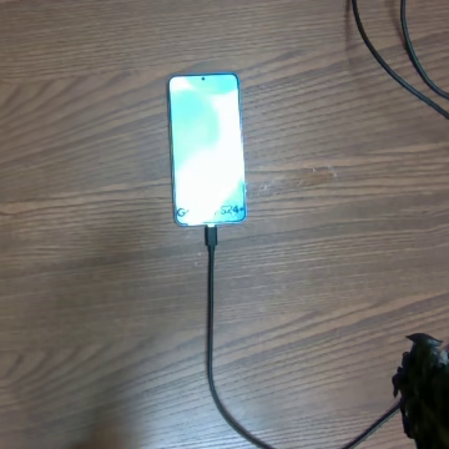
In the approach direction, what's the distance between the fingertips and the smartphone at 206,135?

0.353 meters.

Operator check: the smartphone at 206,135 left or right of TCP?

Right.

